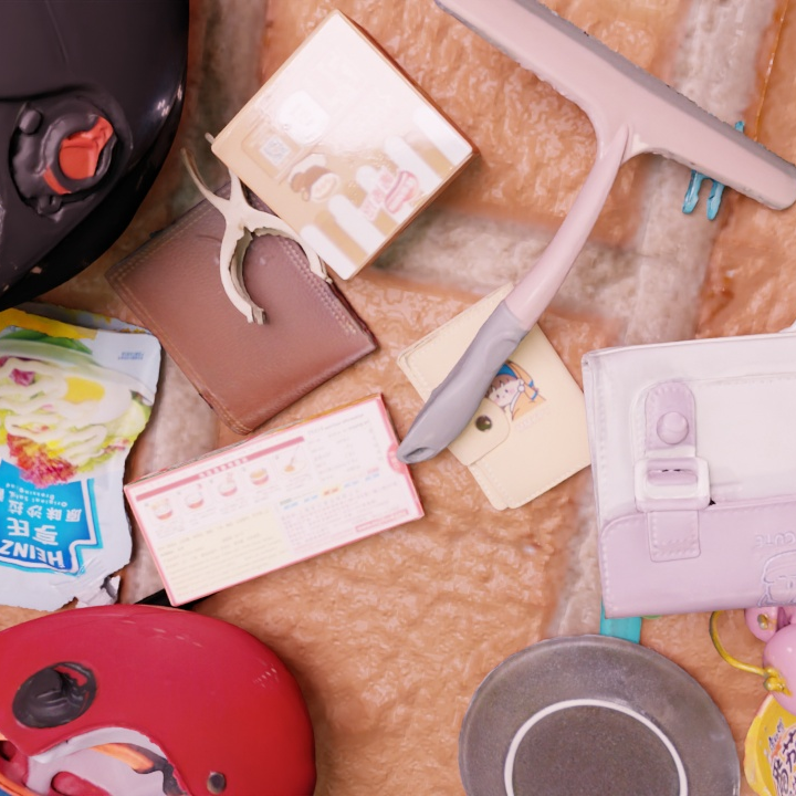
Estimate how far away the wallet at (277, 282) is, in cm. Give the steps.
Endpoints: (174, 221), (308, 394)
Actual size ≈ 12.4 cm
Size in the image = √((308 − 174)² + (394 − 221)²) = 219 px
Focal length ≈ 1010 px
Distance from the camera = focal length × actual size ÷ size in the image = 1010 × 12.4 ÷ 219 = 57.2 cm
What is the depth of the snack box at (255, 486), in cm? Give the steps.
Endpoints: (143, 539), (397, 446)
Actual size ≈ 15.8 cm
Size in the image = √((397 − 143)² + (539 − 446)²) = 270 px
Distance from the camera = focal length × actual size ÷ size in the image = 1010 × 15.8 ÷ 270 = 59.1 cm
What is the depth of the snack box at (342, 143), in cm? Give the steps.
Endpoints: (270, 76), (414, 217)
Actual size ≈ 10.5 cm
Size in the image = √((414 − 270)² + (217 − 76)²) = 202 px
Distance from the camera = focal length × actual size ÷ size in the image = 1010 × 10.5 ÷ 202 = 52.5 cm
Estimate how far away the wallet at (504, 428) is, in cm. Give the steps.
Endpoints: (451, 318), (558, 485)
Actual size ≈ 11.5 cm
Size in the image = √((558 − 451)² + (485 − 318)²) = 198 px
Distance from the camera = focal length × actual size ÷ size in the image = 1010 × 11.5 ÷ 198 = 58.7 cm
